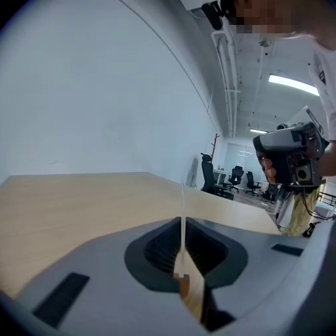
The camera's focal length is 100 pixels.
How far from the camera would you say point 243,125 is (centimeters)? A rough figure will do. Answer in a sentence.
Point 243,125 is at a depth of 378 cm.

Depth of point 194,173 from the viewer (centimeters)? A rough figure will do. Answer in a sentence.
From the lens, point 194,173 is about 202 cm away.

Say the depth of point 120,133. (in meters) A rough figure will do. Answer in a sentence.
In this image, the depth of point 120,133 is roughly 0.67 m.

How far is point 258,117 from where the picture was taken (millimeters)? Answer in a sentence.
Measured from the camera, point 258,117 is 2913 mm away.

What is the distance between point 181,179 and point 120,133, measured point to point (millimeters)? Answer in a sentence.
Taking depth into account, point 181,179 and point 120,133 are 1192 mm apart.

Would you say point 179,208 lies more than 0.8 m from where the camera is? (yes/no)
no

